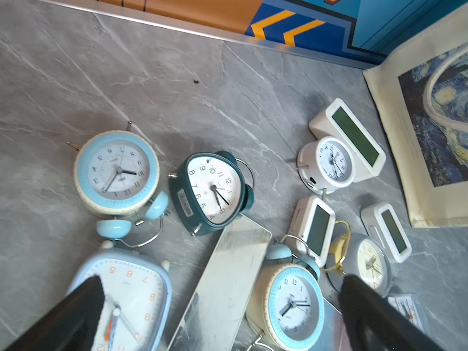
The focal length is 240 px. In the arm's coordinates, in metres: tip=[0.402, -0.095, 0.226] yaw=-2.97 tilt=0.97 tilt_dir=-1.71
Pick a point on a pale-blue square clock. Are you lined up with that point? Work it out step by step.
Pale-blue square clock: pixel (144, 299)
Where the gripper would land if lowered vertically: (154, 279)
Error right in the image ≈ -0.007 m
Error up in the image ≈ -0.015 m
Image right, in the arm's axes = (cos(yaw), sin(yaw)) = (cos(-2.97), sin(-2.97)) = (-0.985, -0.171)
Image up, in the arm's axes = (-sin(yaw), cos(yaw)) = (0.171, -0.985)
Move = error right * image right + error up * image up = -0.007 * (-0.985, -0.171) + (-0.015) * (0.171, -0.985) = (0.004, 0.016) m
Goal = tip + move = (0.402, -0.095) + (0.004, 0.016) = (0.406, -0.079) m
Length of the move = sqrt(0.004^2 + 0.016^2) = 0.016 m
Lined up (within 0.02 m)? 0.016 < 0.02, so yes
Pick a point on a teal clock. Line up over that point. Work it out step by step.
Teal clock: pixel (211, 194)
Where the gripper would land if lowered vertically: (154, 279)
Error right in the image ≈ 0.054 m
Error up in the image ≈ 0.085 m
Image right, in the arm's axes = (cos(yaw), sin(yaw)) = (cos(-2.97), sin(-2.97)) = (-0.985, -0.171)
Image up, in the arm's axes = (-sin(yaw), cos(yaw)) = (0.171, -0.985)
Move = error right * image right + error up * image up = 0.054 * (-0.985, -0.171) + 0.085 * (0.171, -0.985) = (-0.039, -0.093) m
Goal = tip + move = (0.402, -0.095) + (-0.039, -0.093) = (0.363, -0.188) m
Length of the move = sqrt((-0.039)^2 + (-0.093)^2) = 0.101 m
Lined up already (within 0.02 m)? 0.101 >= 0.02, so no
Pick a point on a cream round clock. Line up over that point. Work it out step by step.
Cream round clock: pixel (293, 309)
Where the gripper would land if lowered vertically: (154, 279)
Error right in the image ≈ 0.160 m
Error up in the image ≈ -0.031 m
Image right, in the arm's axes = (cos(yaw), sin(yaw)) = (cos(-2.97), sin(-2.97)) = (-0.985, -0.171)
Image up, in the arm's axes = (-sin(yaw), cos(yaw)) = (0.171, -0.985)
Move = error right * image right + error up * image up = 0.160 * (-0.985, -0.171) + (-0.031) * (0.171, -0.985) = (-0.163, 0.003) m
Goal = tip + move = (0.402, -0.095) + (-0.163, 0.003) = (0.239, -0.092) m
Length of the move = sqrt((-0.163)^2 + 0.003^2) = 0.163 m
Lined up already (within 0.02 m)? 0.163 >= 0.02, so no
